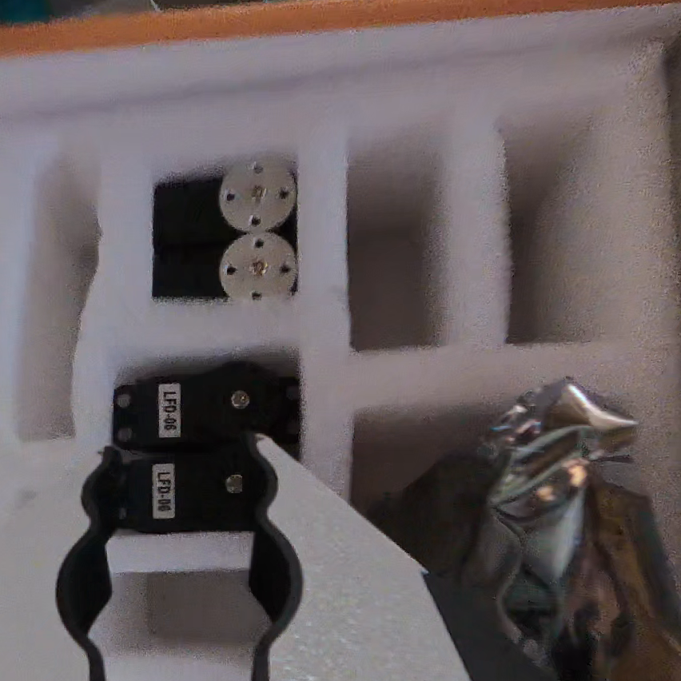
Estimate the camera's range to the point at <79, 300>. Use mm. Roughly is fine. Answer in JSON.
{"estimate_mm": 202}

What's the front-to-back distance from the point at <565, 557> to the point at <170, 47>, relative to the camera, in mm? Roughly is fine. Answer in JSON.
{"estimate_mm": 36}

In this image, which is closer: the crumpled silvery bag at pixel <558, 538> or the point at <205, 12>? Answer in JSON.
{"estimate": "crumpled silvery bag at pixel <558, 538>"}

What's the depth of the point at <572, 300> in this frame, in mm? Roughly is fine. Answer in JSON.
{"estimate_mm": 188}

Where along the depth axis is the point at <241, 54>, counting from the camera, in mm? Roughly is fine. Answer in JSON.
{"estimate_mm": 180}

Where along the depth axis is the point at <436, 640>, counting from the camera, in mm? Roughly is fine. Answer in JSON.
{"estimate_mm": 82}

